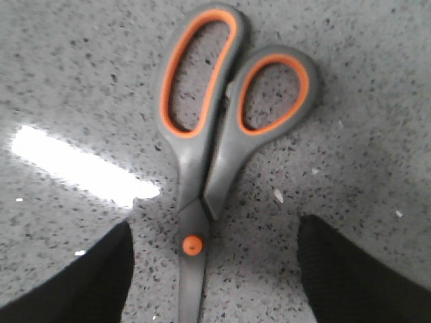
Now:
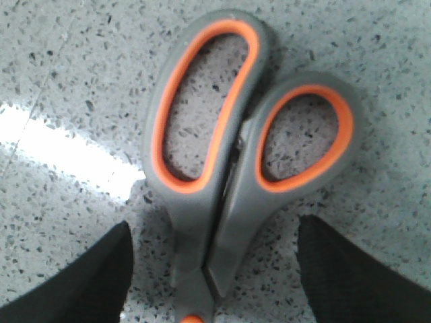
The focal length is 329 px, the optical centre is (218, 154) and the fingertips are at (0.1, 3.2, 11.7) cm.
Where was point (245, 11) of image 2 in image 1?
[227, 4]
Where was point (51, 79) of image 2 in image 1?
[86, 59]
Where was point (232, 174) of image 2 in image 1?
[220, 125]
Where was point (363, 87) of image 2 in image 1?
[319, 57]
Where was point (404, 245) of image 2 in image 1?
[358, 179]
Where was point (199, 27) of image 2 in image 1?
[194, 15]
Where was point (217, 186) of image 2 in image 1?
[209, 132]
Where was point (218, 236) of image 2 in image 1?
[211, 172]
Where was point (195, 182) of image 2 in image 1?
[193, 131]
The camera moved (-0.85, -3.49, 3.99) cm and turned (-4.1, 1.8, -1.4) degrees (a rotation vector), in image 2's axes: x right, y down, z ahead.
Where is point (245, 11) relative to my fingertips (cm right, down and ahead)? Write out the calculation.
Match in image 1: (227, 4)
Lens distortion: small
With the camera's turn undone = (227, 4) rotated by (4.1, -1.8, 1.4) degrees = (221, -25)
Shift in y = -25 - 11 = -36 px
Pixels from centre = -25 - 154 = -179 px
Depth = (focal length * move down - pixels from centre * move ahead) / shift = (329 * (-3.49) - (-179) * 3.99) / (-36) = (-1148.21 - (-714.21)) / (-36) = -434 / (-36) = 12.1 cm
Right of the camera = (x - centre x) * depth / focal length = (245 - 218) * 12.1 / 329 = 1.0 cm
Down from the camera = (y - centre y) * depth / focal length = (11 - 154) * 12.1 / 329 = -5.3 cm
Offset = (right, down, depth) - fingertips = (1.0, -5.3, 12.1) - (0.1, 3.2, 11.7) = (0.9, -8.5, 0.4) cm
Would closing now pinch that exact spot? no
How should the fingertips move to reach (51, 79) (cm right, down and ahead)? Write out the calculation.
Match in image 1: (86, 59)
Lens distortion: small
With the camera's turn undone = (86, 59) rotated by (4.1, -1.8, 1.4) degrees = (73, 28)
Shift in y = 28 - 79 = -51 px
Pixels from centre = 28 - 154 = -126 px
Depth = (focal length * move down - pixels from centre * move ahead) / shift = (329 * (-3.49) - (-126) * 3.99) / (-51) = (-1148.21 - (-502.74)) / (-51) = -645.47 / (-51) = 12.7 cm
Right of the camera = (x - centre x) * depth / focal length = (51 - 218) * 12.7 / 329 = -6.4 cm
Down from the camera = (y - centre y) * depth / focal length = (79 - 154) * 12.7 / 329 = -2.9 cm
Offset = (right, down, depth) - fingertips = (-6.4, -2.9, 12.7) - (0.1, 3.2, 11.7) = (-6.5, -6.1, 1.0) cm
Would closing now pinch that exact spot? no
